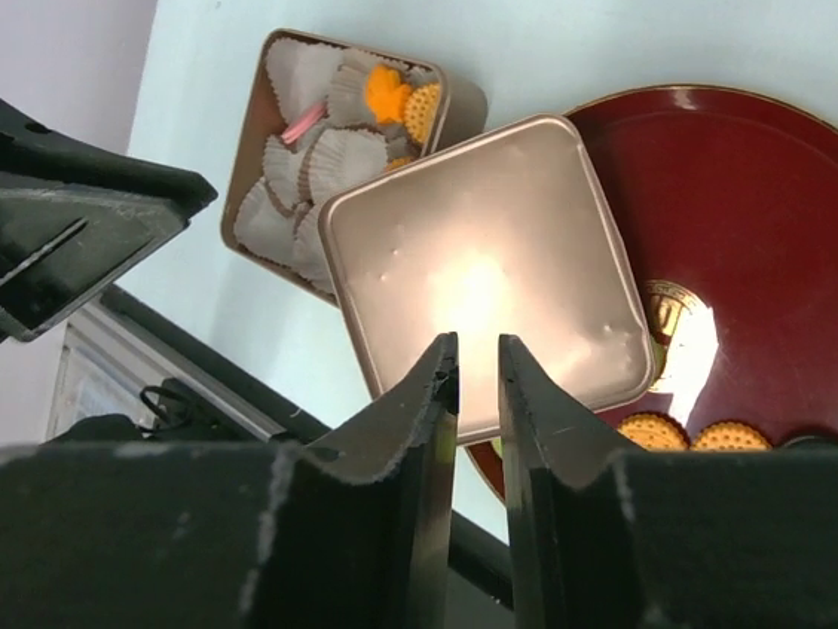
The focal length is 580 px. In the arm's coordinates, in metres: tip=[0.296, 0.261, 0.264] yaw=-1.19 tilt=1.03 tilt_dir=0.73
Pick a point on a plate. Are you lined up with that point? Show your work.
Plate: pixel (791, 263)
Going straight down, the gripper lands at: (679, 319)
Offset right in the picture ≈ 0.062 m
Offset up in the picture ≈ 0.031 m
Picture right, in the arm's axes = (cos(yaw), sin(yaw)) = (cos(-1.19), sin(-1.19)) = (0.372, -0.928)
Picture up, in the arm's axes = (-sin(yaw), cos(yaw)) = (0.928, 0.372)
Move = offset right * picture right + offset up * picture up = 0.062 * (0.372, -0.928) + 0.031 * (0.928, 0.372) = (0.052, -0.046) m
Target = tip + move = (0.296, 0.261) + (0.052, -0.046) = (0.348, 0.215) m
Length of the move = sqrt(0.052^2 + (-0.046)^2) = 0.069 m
Lined up (within 0.02 m)? 0.069 >= 0.02, so no
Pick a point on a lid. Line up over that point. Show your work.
Lid: pixel (483, 241)
Going straight down, the gripper lands at: (679, 319)
Offset right in the picture ≈ -0.111 m
Offset up in the picture ≈ 0.050 m
Picture right, in the arm's axes = (cos(yaw), sin(yaw)) = (cos(-1.19), sin(-1.19)) = (0.372, -0.928)
Picture up, in the arm's axes = (-sin(yaw), cos(yaw)) = (0.928, 0.372)
Move = offset right * picture right + offset up * picture up = -0.111 * (0.372, -0.928) + 0.050 * (0.928, 0.372) = (0.005, 0.122) m
Target = tip + move = (0.296, 0.261) + (0.005, 0.122) = (0.301, 0.383) m
Length of the move = sqrt(0.005^2 + 0.122^2) = 0.122 m
Lined up before the move (within 0.02 m)? 0.122 >= 0.02, so no
